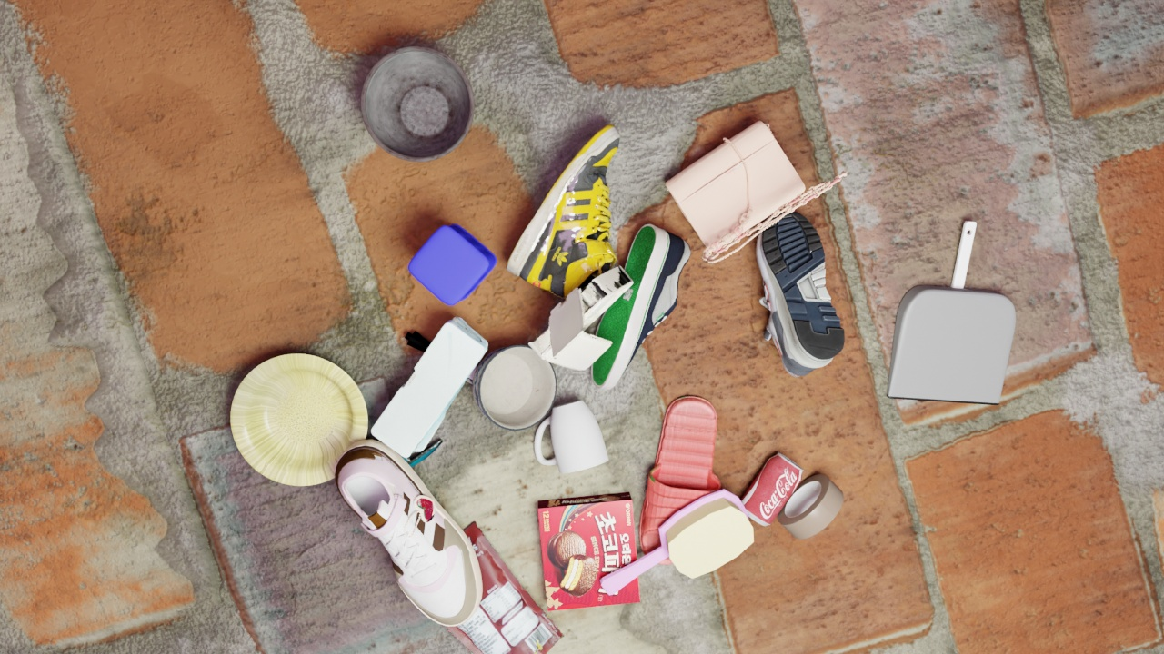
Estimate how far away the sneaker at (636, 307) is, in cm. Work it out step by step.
Edges: (670, 233), (605, 389)
True size parallel to the image plane ≈ 23.1 cm
Size in the image = sqrt((670 - 605)^2 + (389 - 233)^2) = 169 px
Focal length ≈ 830 px
Distance from the camera = focal length * true size / size in the image = 830 * 23.1 / 169 = 113.4 cm
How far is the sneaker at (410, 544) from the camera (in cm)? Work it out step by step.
Edges: (358, 442), (469, 618)
True size parallel to the image plane ≈ 27.8 cm
Size in the image = sqrt((469 - 358)^2 + (618 - 442)^2) = 208 px
Distance from the camera = focal length * true size / size in the image = 830 * 27.8 / 208 = 110.9 cm
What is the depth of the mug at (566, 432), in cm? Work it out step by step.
Edges: (533, 451), (601, 431)
True size parallel to the image plane ≈ 9.9 cm
Size in the image = sqrt((601 - 533)^2 + (451 - 431)^2) = 71 px
Distance from the camera = focal length * true size / size in the image = 830 * 9.9 / 71 = 115.7 cm
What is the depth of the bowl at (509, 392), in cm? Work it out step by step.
Edges: (516, 345), (516, 430)
True size parallel to the image plane ≈ 11.7 cm
Size in the image = 430 - 345 = 85 px
Distance from the camera = focal length * true size / size in the image = 830 * 11.7 / 85 = 114.2 cm
